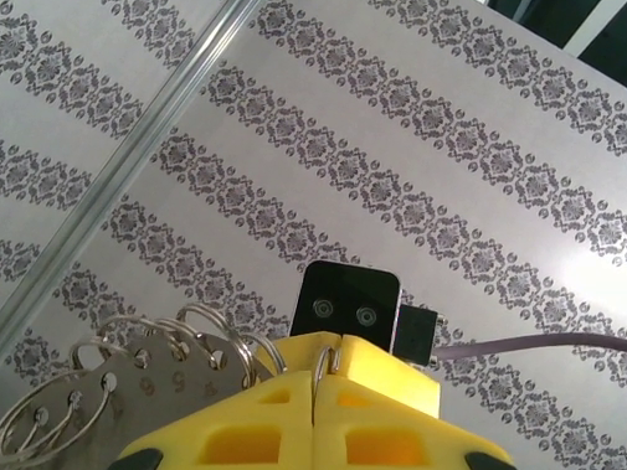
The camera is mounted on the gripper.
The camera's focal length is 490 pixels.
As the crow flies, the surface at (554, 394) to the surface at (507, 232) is 9 inches.
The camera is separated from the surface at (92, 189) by 30 inches.
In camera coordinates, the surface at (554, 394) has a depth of 27 inches.
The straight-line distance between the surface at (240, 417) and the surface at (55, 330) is 32 inches.
